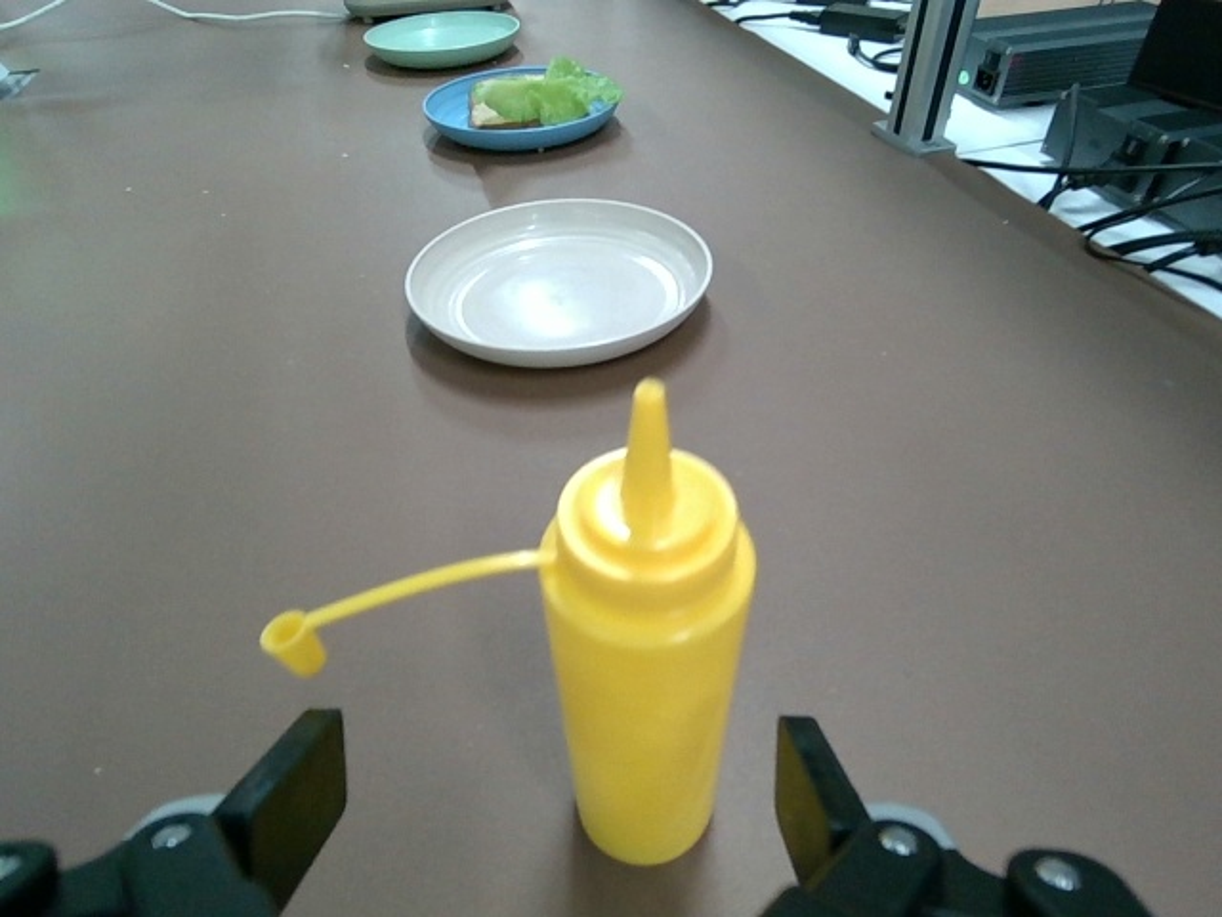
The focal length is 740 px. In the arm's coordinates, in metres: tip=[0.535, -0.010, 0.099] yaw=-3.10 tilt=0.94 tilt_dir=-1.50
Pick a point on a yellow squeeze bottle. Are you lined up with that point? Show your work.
Yellow squeeze bottle: at (646, 577)
Spot straight below the gripper: (597, 890)
Error right in the image: about 0.018 m
Error up in the image: about 0.009 m
Image right, in the arm's axes = (cos(yaw), sin(yaw)) = (cos(-3.10), sin(-3.10)) = (-0.999, -0.042)
Image up, in the arm's axes = (-sin(yaw), cos(yaw)) = (0.042, -0.999)
Move = error right * image right + error up * image up = 0.018 * (-0.999, -0.042) + 0.009 * (0.042, -0.999) = (-0.018, -0.010) m
Target = tip + move = (0.535, -0.010) + (-0.018, -0.010) = (0.517, -0.020) m
Distance to move = sqrt((-0.018)^2 + (-0.010)^2) = 0.021 m
Lined up (within 0.02 m)? 0.021 >= 0.02, so no
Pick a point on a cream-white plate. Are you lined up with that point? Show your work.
Cream-white plate: at (545, 281)
Spot straight below the gripper: (597, 890)
Error right in the image: about -0.038 m
Error up in the image: about 0.380 m
Image right, in the arm's axes = (cos(yaw), sin(yaw)) = (cos(-3.10), sin(-3.10)) = (-0.999, -0.042)
Image up, in the arm's axes = (-sin(yaw), cos(yaw)) = (0.042, -0.999)
Move = error right * image right + error up * image up = -0.038 * (-0.999, -0.042) + 0.380 * (0.042, -0.999) = (0.054, -0.378) m
Target = tip + move = (0.535, -0.010) + (0.054, -0.378) = (0.589, -0.388) m
Distance to move = sqrt(0.054^2 + (-0.378)^2) = 0.382 m
Lined up (within 0.02 m)? 0.382 >= 0.02, so no
